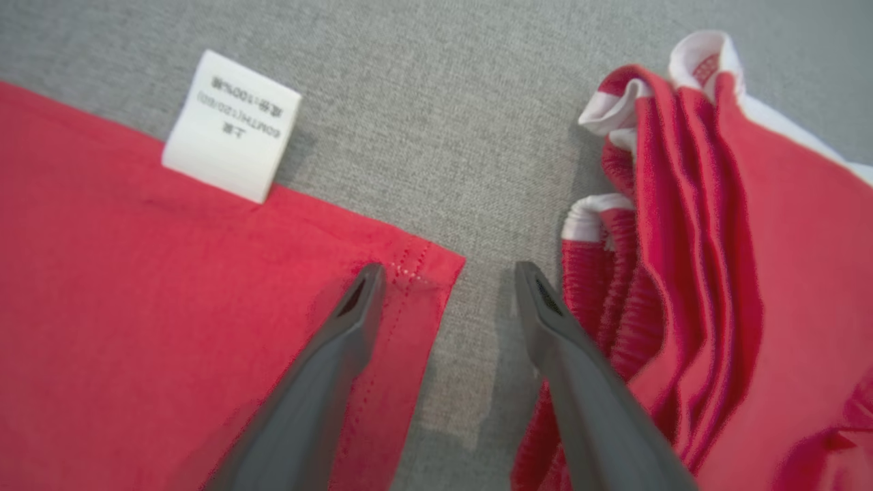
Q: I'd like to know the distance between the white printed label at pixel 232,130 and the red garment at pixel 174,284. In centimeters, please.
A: about 4.4 centimeters
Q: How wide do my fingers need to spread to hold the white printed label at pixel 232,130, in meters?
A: about 0.026 meters
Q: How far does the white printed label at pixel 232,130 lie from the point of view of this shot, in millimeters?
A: about 84 millimeters
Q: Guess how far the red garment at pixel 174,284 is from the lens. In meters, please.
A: about 0.088 meters
